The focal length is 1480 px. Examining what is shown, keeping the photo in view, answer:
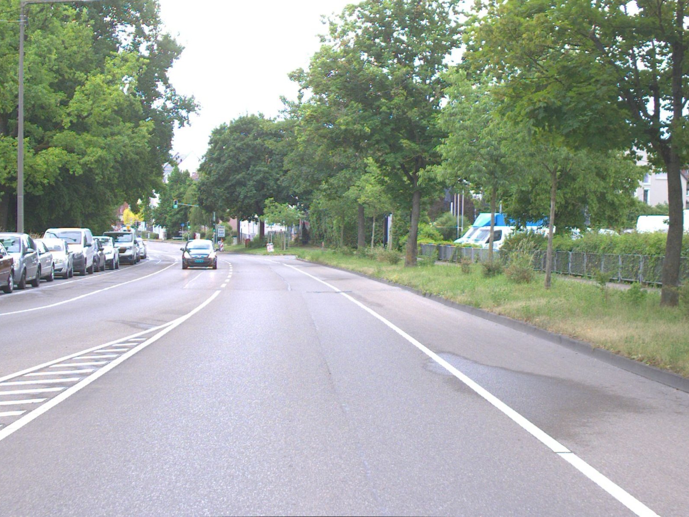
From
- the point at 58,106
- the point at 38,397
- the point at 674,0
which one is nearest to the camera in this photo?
the point at 38,397

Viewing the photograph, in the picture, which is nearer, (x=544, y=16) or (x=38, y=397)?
(x=38, y=397)

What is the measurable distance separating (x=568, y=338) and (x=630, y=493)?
12.1 metres

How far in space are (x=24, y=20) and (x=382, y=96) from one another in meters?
25.8

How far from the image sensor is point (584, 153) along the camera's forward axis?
1026 inches

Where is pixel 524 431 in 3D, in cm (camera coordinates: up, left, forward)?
(-139, -145, 1194)

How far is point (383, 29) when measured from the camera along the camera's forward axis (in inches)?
2184

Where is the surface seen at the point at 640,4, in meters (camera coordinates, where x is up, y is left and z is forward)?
(4.18, -4.90, 24.53)

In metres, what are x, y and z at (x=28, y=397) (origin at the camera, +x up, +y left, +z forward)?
(-1.31, 3.00, 13.92)

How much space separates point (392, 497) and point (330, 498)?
388 mm

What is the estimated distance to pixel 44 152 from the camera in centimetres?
7322

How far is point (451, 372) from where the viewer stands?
16879 mm

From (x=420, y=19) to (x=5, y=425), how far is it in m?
48.8

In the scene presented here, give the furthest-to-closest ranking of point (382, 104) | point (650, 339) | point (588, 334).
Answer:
point (382, 104), point (588, 334), point (650, 339)

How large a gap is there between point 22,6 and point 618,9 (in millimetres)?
54980

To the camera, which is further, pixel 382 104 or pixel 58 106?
pixel 58 106

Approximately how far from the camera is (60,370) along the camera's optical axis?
16563 mm

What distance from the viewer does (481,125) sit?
39929 millimetres

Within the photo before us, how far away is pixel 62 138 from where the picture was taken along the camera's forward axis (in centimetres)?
7827

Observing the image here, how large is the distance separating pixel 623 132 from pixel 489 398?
11.5 metres

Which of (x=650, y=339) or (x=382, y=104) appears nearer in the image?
(x=650, y=339)

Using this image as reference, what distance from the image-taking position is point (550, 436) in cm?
1165

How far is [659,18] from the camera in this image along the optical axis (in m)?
24.9
